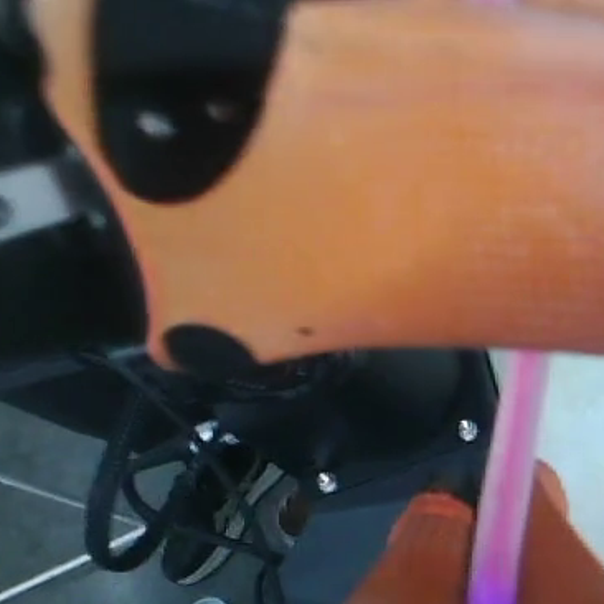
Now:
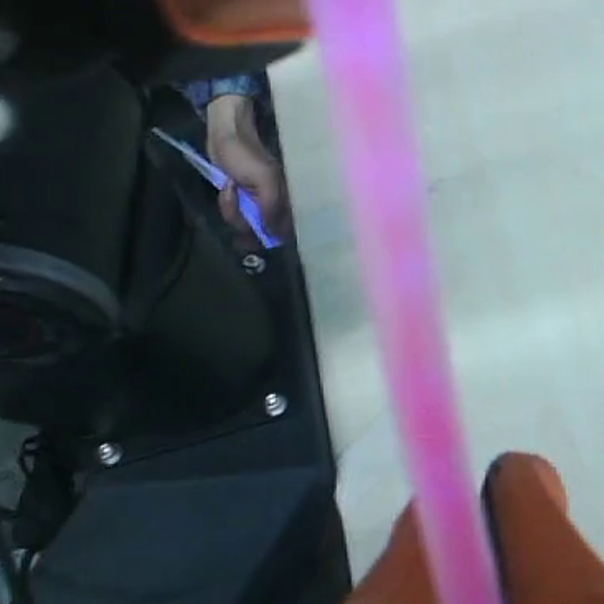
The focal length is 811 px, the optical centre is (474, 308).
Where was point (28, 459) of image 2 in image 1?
[255, 489]
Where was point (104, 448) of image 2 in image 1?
[322, 476]
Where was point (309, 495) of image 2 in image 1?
hidden
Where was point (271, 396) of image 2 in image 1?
[464, 422]
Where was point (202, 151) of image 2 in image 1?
hidden
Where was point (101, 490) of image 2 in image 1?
[320, 516]
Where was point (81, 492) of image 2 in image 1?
[305, 519]
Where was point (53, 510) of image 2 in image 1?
[280, 535]
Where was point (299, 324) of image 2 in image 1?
[480, 357]
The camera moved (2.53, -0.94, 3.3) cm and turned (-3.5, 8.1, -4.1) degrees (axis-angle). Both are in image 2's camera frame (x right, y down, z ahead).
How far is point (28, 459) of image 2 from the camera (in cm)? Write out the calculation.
Same point in image 1: (255, 489)
Lens distortion: small
Without the rotation = (255, 489) rotated by (3.5, -8.1, 4.1) degrees = (118, 425)
Disparity in x = 118 - 28 = 90 px
Pixels from centre = 118 - 474 = -356 px
Depth = (focal length × move right - pixels from centre × move ahead) / disparity = (811 × 2.53 - (-356) × 3.3) / 90 = (2051.83 - (-1174.8)) / 90 = 3226.63 / 90 = 35.9 cm
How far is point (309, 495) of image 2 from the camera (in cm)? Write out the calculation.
Same point in image 1: hidden, so can't triangulate
Estimated depth ≈ 34.5 cm
